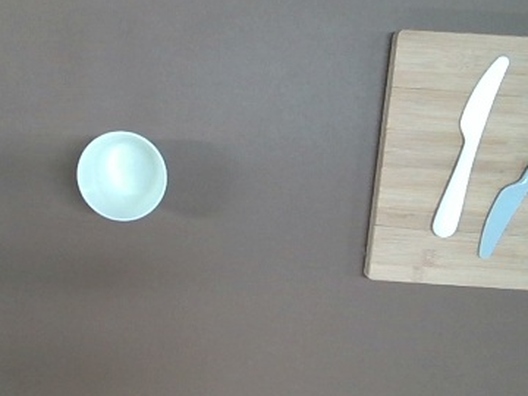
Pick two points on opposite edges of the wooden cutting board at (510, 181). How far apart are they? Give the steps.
Actual span ≈ 23.6 cm
Endpoints: (504, 286), (520, 37)
Apparent span = √((520 − 504)² + (286 − 37)²) = 250 px
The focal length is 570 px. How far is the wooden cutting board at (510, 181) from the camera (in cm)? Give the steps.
Depth = focal length × actual span / apparent span = 570 × 23.6 / 250 = 53.8 cm
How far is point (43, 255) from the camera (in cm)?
58.0
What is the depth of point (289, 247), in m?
0.570
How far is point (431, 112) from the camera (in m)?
0.528
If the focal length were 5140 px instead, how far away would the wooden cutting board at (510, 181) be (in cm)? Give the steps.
Depth = focal length × actual span / apparent span = 5140 × 23.6 / 250 = 485.2 cm
